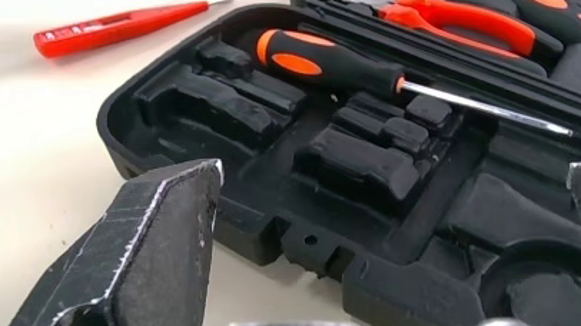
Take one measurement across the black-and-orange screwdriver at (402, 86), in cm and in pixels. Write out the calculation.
Actual size ≈ 16.7 cm
Edges: (258, 43), (570, 136)
Size in the image = √((570 - 258)² + (136 - 43)²) = 326 px
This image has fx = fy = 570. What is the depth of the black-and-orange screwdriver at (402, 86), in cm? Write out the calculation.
Distance from the camera = focal length · actual size / size in the image = 570 · 16.7 / 326 = 29.2 cm
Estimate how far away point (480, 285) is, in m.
0.209
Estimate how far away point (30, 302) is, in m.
0.059
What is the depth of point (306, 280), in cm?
22.9
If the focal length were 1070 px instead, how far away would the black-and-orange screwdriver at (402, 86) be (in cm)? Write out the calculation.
Distance from the camera = focal length · actual size / size in the image = 1070 · 16.7 / 326 = 54.8 cm
